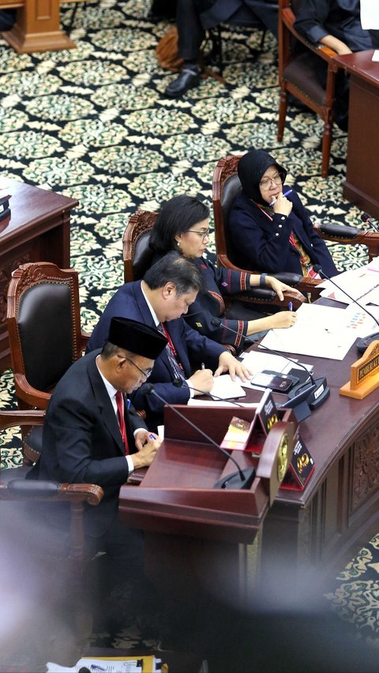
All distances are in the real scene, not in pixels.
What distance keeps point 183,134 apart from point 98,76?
1791 mm

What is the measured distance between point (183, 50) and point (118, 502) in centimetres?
936

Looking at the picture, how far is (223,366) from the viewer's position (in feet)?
24.2

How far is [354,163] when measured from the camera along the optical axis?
484 inches

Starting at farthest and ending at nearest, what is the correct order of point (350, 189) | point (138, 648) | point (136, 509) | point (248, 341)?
point (350, 189), point (248, 341), point (138, 648), point (136, 509)

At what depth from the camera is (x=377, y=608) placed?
6.99m

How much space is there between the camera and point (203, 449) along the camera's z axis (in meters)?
5.84

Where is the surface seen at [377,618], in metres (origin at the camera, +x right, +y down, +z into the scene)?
(0.66, 0.99, 6.90)

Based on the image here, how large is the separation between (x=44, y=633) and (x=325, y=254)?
12.1ft

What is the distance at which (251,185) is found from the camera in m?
8.74

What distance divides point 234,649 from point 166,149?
7624mm

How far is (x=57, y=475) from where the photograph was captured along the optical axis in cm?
620

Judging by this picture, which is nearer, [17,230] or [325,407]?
[325,407]

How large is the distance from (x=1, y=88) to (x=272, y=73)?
7.14 ft

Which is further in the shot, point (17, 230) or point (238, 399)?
point (17, 230)

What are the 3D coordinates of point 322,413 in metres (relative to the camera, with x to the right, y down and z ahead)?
(0.45, 0.26, 6.65)

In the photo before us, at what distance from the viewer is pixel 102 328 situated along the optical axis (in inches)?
283

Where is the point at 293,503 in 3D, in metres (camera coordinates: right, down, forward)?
(0.31, 0.49, 5.82)

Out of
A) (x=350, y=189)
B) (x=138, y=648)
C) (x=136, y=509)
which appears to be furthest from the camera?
(x=350, y=189)

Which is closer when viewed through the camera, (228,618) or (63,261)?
(228,618)

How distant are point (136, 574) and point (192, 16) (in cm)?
873

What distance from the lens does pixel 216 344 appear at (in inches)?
307

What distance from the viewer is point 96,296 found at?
10523 millimetres
